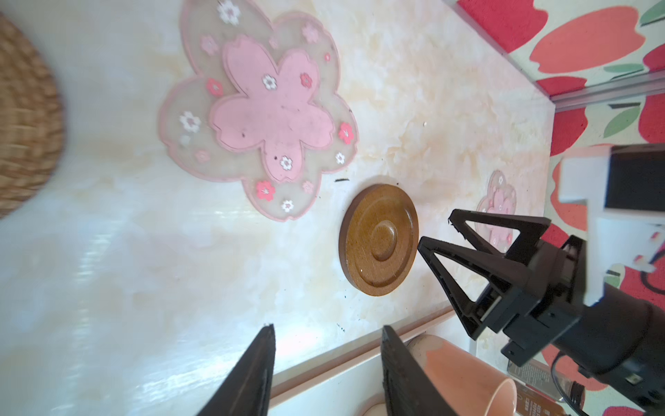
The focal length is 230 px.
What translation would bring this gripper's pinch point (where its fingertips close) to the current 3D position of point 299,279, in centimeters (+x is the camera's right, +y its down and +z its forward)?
(-2.6, 1.1, 10.7)

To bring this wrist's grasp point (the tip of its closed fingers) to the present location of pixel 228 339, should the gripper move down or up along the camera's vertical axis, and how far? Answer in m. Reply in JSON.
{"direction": "down", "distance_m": 0.044}

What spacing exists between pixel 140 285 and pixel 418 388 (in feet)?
0.524

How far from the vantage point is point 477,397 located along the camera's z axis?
211 mm

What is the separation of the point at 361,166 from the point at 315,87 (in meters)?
0.080

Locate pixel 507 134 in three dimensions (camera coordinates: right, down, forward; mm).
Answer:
(318, -116, 414)

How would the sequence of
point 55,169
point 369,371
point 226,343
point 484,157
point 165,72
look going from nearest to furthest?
point 55,169 < point 165,72 < point 226,343 < point 369,371 < point 484,157

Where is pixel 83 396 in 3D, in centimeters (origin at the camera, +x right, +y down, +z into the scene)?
(-13.9, 10.2, 13.1)

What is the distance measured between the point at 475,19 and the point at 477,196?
0.858ft

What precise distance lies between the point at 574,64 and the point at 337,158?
1.910 ft

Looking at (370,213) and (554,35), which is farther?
(554,35)

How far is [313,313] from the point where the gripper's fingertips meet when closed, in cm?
12.7

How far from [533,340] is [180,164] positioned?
0.792 ft

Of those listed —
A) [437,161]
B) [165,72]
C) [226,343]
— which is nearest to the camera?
[165,72]

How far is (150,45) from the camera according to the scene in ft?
0.448

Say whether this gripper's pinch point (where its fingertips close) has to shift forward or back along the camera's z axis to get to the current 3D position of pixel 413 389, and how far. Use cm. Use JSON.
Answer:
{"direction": "back", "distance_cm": 3.3}

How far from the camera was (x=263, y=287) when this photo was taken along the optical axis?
0.184 metres

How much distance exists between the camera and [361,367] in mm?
249

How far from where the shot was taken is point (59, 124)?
0.378ft

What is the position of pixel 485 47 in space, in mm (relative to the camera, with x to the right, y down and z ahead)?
(237, -222, 351)

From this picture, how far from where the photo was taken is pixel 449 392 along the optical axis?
226mm

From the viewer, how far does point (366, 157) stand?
0.236m

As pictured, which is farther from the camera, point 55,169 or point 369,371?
point 369,371

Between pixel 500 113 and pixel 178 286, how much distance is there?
0.500 metres

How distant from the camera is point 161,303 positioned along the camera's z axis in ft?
0.486

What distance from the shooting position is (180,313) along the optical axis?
0.155 m

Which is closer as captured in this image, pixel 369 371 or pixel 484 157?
pixel 369 371
